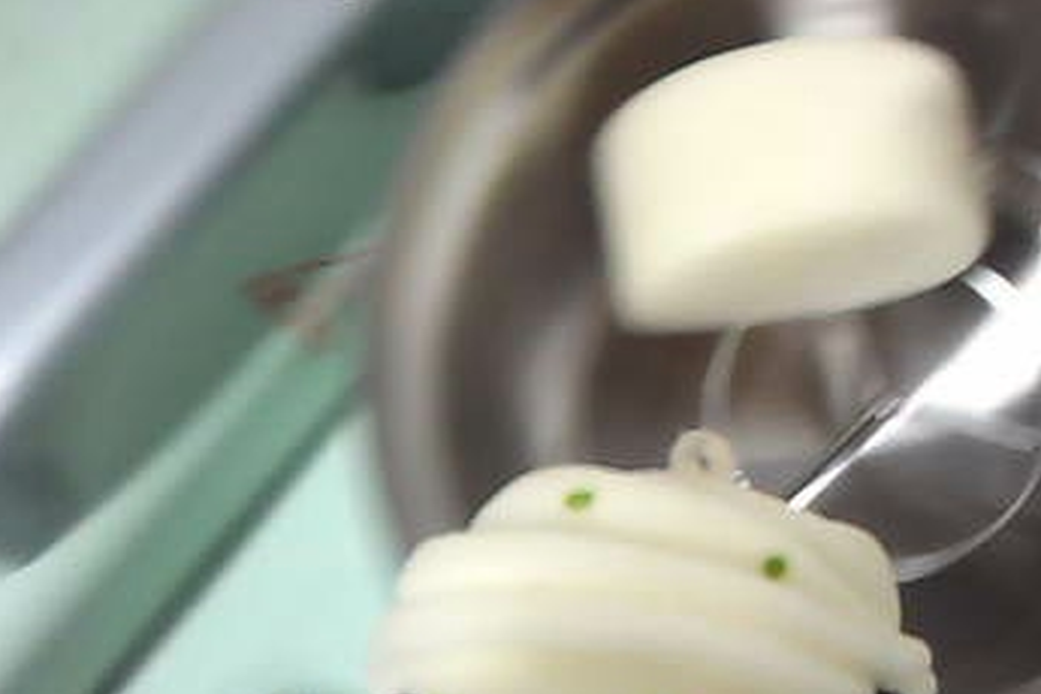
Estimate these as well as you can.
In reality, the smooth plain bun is 45 mm wide.
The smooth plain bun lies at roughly 209 mm from the camera.
